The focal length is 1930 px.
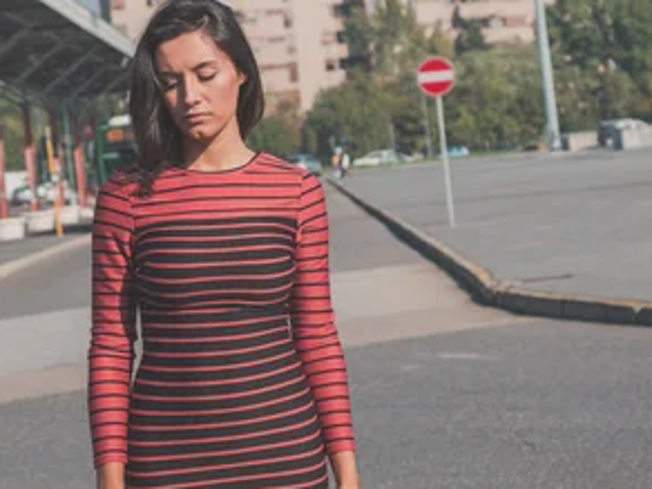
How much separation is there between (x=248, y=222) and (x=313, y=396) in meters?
0.35

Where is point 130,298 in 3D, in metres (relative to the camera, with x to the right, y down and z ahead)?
(-0.34, 0.09, 3.39)

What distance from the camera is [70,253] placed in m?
37.1

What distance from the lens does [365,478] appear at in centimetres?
811

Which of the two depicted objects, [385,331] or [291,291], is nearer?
[291,291]

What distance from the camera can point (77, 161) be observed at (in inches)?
2523

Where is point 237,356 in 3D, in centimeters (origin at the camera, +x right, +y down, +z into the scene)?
(-15, 19, 327)

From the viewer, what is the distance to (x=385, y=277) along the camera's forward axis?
69.3ft

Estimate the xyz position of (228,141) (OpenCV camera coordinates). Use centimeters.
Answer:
(-17, -18, 339)

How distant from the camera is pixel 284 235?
3341 mm

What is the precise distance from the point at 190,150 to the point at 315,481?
615mm

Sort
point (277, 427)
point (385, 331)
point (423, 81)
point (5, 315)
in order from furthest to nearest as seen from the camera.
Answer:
point (423, 81), point (5, 315), point (385, 331), point (277, 427)

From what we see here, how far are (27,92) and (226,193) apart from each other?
53795mm

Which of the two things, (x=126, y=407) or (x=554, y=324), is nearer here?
(x=126, y=407)

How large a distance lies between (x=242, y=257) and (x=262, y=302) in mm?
92

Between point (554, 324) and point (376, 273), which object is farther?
point (376, 273)

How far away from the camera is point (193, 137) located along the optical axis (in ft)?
11.0

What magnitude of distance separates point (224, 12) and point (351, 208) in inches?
1764

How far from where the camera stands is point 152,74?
3.38 metres

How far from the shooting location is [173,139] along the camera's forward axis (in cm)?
341

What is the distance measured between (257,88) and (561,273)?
14.6 meters

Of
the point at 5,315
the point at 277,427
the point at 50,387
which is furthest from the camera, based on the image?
the point at 5,315

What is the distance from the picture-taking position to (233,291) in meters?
3.28
